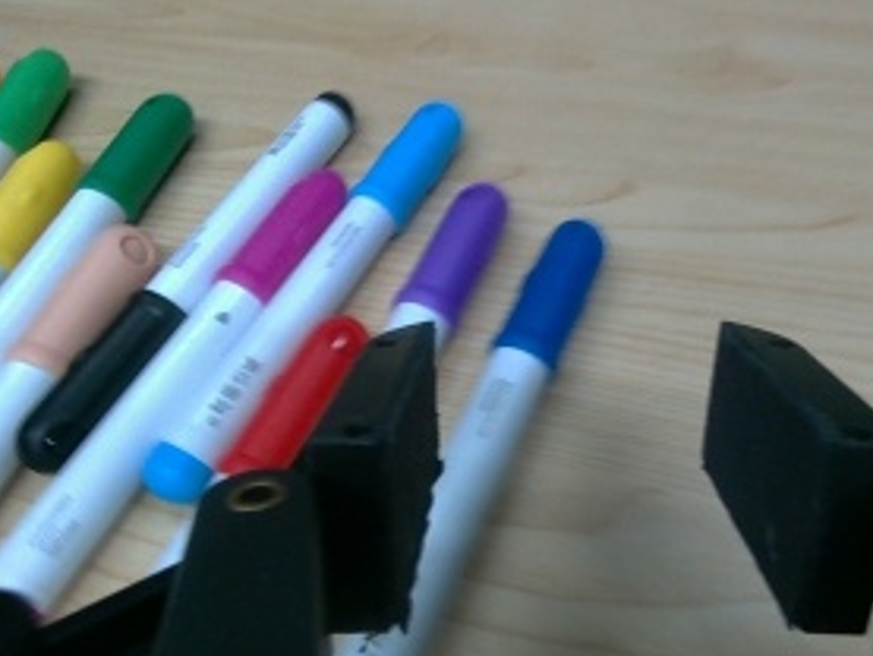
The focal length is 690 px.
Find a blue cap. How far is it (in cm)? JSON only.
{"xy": [556, 288], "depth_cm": 17.0}
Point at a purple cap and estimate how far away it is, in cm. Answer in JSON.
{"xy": [464, 244], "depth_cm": 17.8}
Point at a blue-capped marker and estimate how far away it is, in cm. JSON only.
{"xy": [200, 436], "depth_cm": 14.9}
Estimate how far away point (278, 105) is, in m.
0.23
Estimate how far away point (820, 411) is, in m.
0.07
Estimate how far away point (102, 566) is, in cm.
14.8
